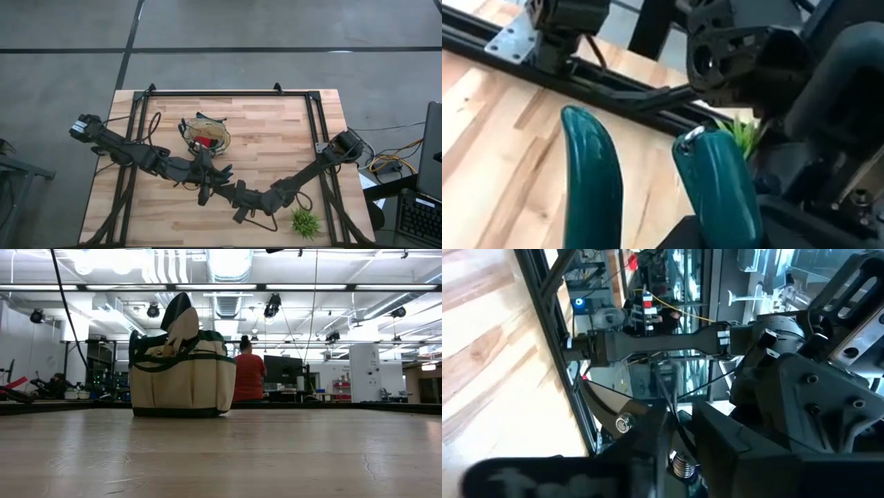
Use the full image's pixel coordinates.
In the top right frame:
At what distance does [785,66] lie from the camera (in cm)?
21.8

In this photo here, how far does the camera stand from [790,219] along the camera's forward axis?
0.130 metres

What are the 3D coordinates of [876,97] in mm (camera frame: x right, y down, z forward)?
(60, -8, 116)

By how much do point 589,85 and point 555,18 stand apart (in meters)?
0.104

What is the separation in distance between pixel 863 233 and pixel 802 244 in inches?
2.59

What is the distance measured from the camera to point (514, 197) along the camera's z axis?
454mm

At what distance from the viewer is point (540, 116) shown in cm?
55.9

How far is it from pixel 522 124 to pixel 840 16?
431 mm

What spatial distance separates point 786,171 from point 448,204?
37.1cm

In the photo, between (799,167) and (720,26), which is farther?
(720,26)

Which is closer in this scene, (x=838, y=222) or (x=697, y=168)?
(x=697, y=168)

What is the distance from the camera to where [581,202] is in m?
0.098

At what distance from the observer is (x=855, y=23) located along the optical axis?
0.186 m

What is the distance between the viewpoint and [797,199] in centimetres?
14.9

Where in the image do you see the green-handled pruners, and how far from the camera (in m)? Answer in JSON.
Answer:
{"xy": [720, 217], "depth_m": 0.086}

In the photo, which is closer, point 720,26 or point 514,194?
point 720,26

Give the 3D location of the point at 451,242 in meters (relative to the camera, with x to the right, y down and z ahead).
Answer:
(-0.193, 0.109, 0.391)

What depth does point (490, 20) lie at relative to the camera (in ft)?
2.186
